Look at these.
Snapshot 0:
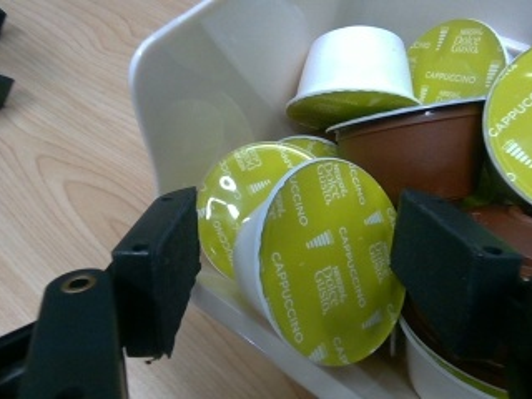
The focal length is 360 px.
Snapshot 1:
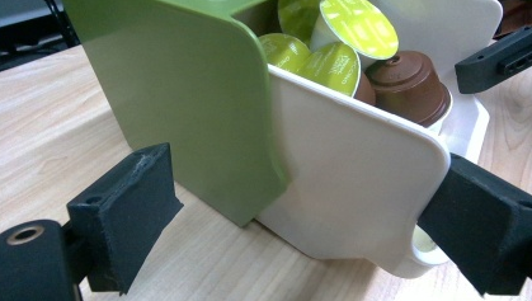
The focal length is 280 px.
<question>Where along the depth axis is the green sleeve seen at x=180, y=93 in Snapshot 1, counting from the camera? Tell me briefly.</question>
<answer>Depth: 0.13 metres.</answer>
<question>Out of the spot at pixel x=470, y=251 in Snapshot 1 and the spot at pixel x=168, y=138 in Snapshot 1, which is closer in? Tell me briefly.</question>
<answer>Closer: the spot at pixel x=470, y=251 in Snapshot 1</answer>
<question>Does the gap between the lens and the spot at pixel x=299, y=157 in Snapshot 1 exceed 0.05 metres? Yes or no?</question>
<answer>yes</answer>
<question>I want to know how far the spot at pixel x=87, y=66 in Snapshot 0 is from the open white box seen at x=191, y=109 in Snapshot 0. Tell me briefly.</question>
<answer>~0.20 metres</answer>
